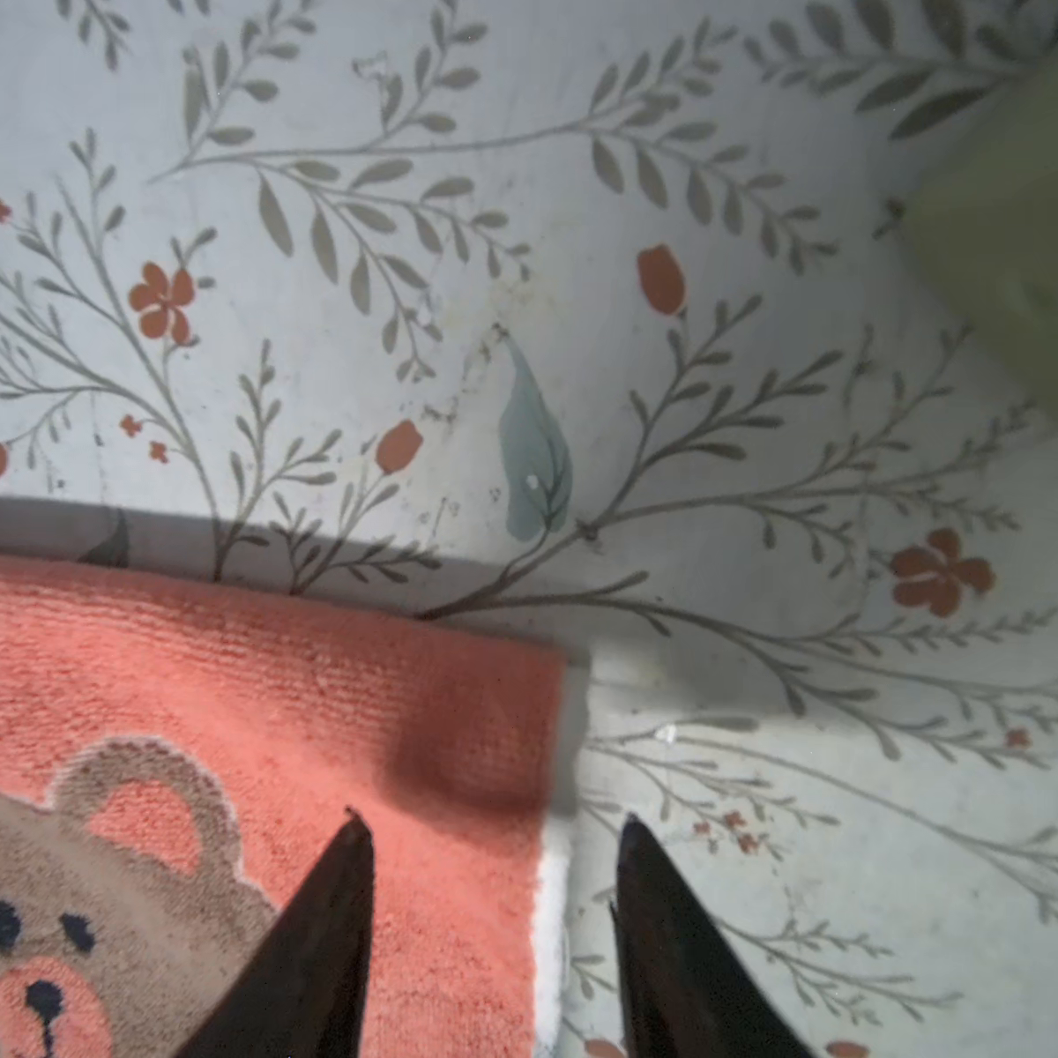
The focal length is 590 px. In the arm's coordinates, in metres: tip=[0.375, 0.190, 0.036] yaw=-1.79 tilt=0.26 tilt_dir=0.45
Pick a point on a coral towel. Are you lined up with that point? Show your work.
Coral towel: at (23, 777)
Where the gripper would land: (504, 781)
Gap right in the image ≈ -0.108 m
Gap up in the image ≈ -0.015 m
Image right, in the arm's axes = (cos(yaw), sin(yaw)) = (cos(-1.79), sin(-1.79)) = (-0.217, -0.976)
Image up, in the arm's axes = (-sin(yaw), cos(yaw)) = (0.976, -0.217)
Move = gap right · image right + gap up · image up = -0.108 · (-0.217, -0.976) + (-0.015) · (0.976, -0.217) = (0.009, 0.109) m
New position = tip + move = (0.375, 0.190) + (0.009, 0.109) = (0.384, 0.299) m
Length of the move = √(0.009² + 0.109²) = 0.109 m
Lined up (within 0.02 m)? 0.109 ≥ 0.02, so no
